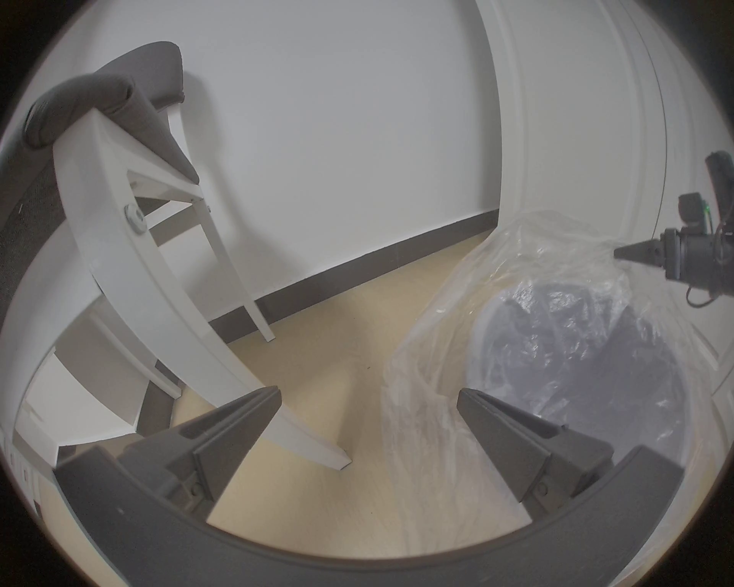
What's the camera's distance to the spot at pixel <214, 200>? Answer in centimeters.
35.1 centimeters

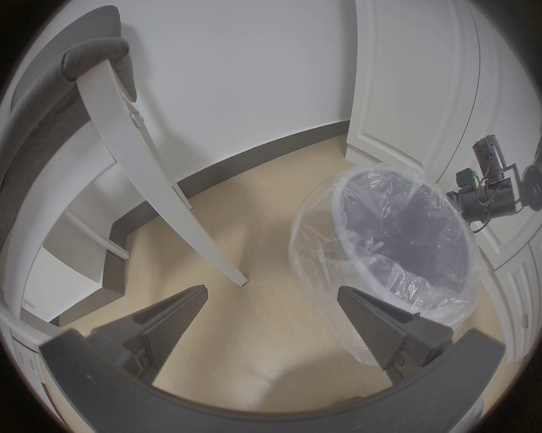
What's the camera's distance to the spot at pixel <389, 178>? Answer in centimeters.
20.5 centimeters

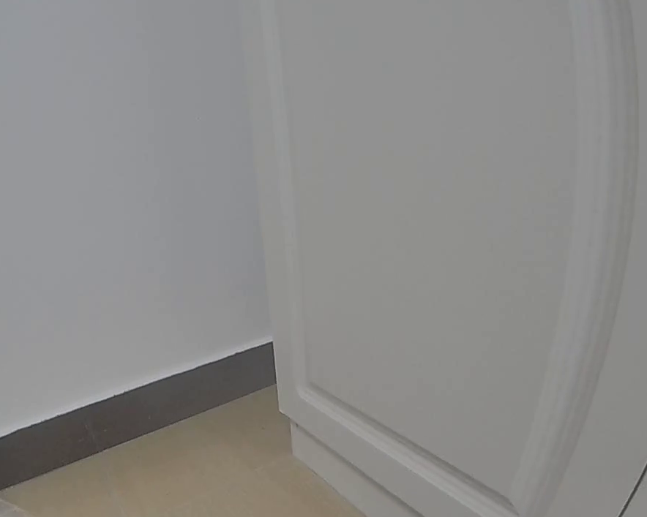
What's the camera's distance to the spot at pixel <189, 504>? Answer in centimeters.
40.3 centimeters

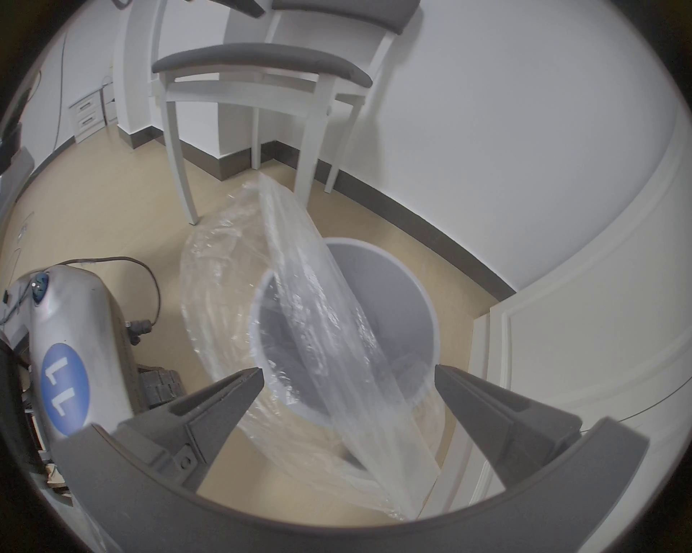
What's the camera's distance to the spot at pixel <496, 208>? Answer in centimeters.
48.9 centimeters

